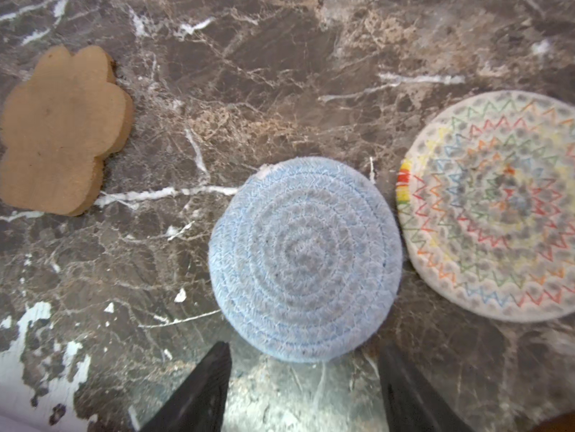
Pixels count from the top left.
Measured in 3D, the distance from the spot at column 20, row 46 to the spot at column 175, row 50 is 15.3 cm.
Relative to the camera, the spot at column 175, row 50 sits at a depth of 18.0 cm.
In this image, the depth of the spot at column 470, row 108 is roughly 12.1 cm.
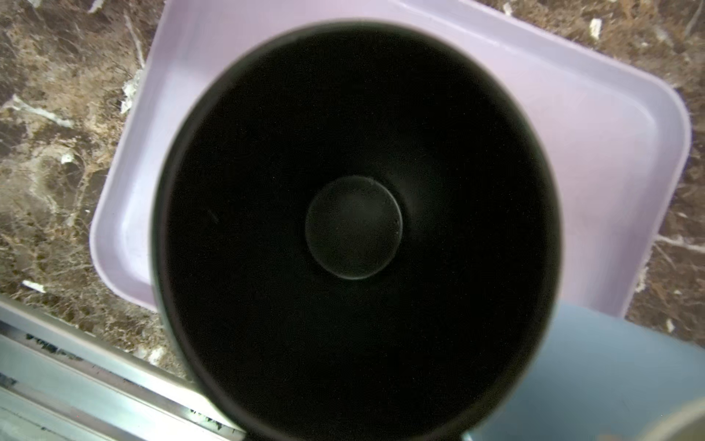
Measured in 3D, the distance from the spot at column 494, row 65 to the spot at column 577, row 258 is 12.3 cm.
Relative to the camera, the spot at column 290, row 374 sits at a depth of 6.9 cm.
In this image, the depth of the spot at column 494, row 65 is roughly 15.2 cm.
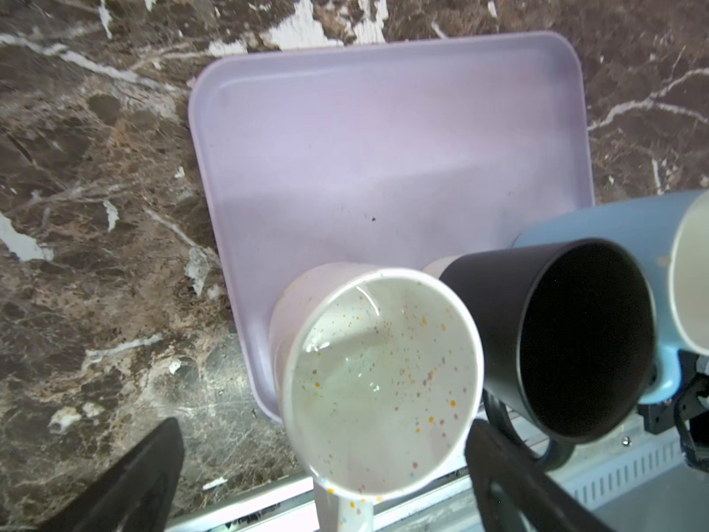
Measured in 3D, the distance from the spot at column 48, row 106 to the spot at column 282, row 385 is 19.6 cm.
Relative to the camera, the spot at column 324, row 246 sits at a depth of 20.7 cm.
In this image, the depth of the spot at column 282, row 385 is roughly 10.8 cm.
